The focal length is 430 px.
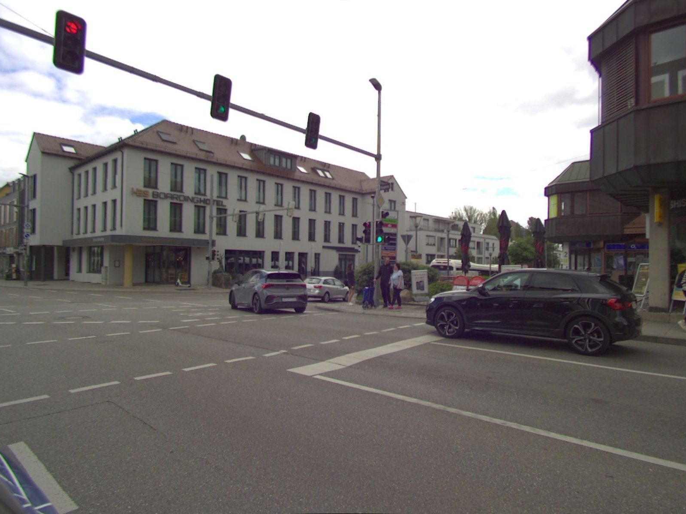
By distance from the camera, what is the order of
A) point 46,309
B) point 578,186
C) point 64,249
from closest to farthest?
point 46,309 < point 578,186 < point 64,249

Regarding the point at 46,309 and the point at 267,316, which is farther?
the point at 46,309

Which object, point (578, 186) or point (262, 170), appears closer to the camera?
point (578, 186)

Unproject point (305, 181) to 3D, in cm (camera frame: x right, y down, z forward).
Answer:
(-400, -775, 4527)

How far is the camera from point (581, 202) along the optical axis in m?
35.3

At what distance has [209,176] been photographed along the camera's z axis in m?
37.5

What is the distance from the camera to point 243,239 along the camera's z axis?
39946mm

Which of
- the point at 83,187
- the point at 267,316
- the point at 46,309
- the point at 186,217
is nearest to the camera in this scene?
the point at 267,316

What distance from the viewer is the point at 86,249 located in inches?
1507

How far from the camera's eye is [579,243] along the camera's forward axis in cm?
3256

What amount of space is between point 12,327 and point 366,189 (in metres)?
44.9

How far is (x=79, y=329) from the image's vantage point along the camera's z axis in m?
9.92

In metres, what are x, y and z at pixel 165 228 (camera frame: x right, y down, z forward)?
(-14.29, -2.26, 34.59)

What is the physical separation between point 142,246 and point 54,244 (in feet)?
33.6

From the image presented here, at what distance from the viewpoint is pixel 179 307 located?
16.8 metres

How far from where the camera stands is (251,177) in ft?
134

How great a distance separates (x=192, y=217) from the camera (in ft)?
119

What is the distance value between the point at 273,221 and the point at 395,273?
29284 millimetres

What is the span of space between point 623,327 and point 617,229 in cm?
2653

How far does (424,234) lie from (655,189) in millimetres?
55862

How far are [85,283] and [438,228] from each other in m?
56.0

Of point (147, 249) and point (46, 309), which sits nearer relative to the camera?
point (46, 309)

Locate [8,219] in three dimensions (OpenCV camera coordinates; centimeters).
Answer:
(-3635, -398, 4688)
